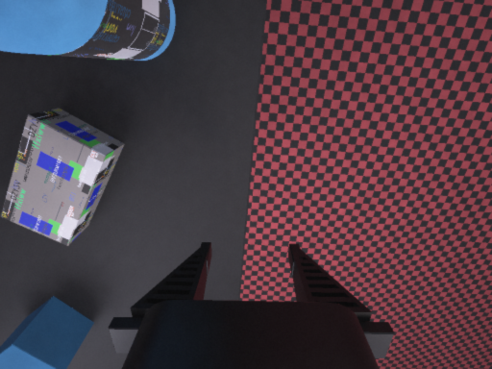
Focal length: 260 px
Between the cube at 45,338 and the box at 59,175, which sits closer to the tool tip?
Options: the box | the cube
the box
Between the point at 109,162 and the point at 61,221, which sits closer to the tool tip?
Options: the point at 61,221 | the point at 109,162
the point at 109,162
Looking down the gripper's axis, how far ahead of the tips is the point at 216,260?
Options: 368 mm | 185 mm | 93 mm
93 mm
